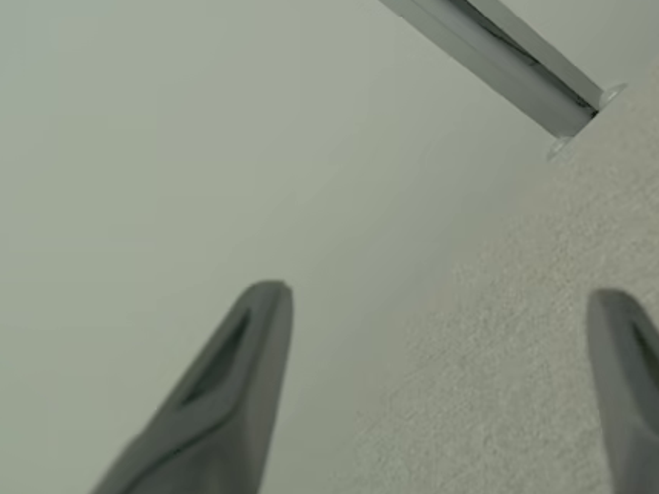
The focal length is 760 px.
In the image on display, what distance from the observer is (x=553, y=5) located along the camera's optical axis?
0.646m

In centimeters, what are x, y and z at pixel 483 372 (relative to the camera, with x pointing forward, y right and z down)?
(33.0, 6.8, 5.6)

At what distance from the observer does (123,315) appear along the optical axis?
36.98 inches

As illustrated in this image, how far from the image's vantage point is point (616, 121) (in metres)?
0.375

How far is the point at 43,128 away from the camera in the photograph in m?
0.807

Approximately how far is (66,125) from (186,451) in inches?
30.38

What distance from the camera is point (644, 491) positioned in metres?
0.076

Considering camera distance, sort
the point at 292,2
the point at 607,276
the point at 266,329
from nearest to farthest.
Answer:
the point at 266,329 → the point at 607,276 → the point at 292,2

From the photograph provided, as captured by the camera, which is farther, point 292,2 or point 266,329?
point 292,2

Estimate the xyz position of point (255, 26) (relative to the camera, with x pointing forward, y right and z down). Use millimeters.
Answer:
(709, -65, -201)

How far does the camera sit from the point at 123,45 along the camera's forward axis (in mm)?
740

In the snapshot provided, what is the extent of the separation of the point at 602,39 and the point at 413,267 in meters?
0.312

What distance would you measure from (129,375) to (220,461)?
3.133ft

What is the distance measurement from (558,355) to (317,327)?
2.068 feet

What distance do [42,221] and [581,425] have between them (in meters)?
0.749

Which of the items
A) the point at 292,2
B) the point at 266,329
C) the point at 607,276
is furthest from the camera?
the point at 292,2

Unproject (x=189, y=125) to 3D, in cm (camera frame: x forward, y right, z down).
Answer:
(77.9, -13.5, -12.1)

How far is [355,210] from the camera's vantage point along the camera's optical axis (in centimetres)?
80.2

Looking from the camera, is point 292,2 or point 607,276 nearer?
point 607,276

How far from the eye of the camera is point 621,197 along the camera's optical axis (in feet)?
1.028

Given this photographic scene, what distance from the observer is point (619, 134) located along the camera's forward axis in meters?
0.362

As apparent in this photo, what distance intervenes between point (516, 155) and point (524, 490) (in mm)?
524
